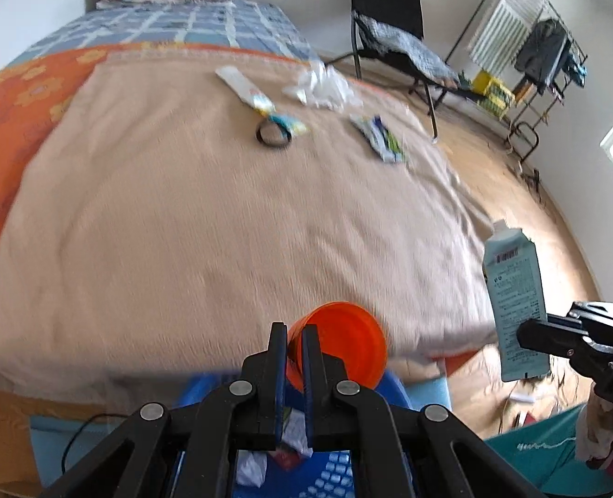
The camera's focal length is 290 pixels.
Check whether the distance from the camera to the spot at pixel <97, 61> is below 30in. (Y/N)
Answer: Y
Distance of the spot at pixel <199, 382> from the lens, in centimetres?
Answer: 22.0cm
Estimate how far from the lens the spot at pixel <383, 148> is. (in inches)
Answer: 15.7in
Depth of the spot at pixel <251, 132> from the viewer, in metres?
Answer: 0.320m
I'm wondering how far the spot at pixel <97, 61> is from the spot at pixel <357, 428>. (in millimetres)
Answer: 658mm
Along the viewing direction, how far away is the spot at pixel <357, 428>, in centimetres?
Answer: 6.4cm
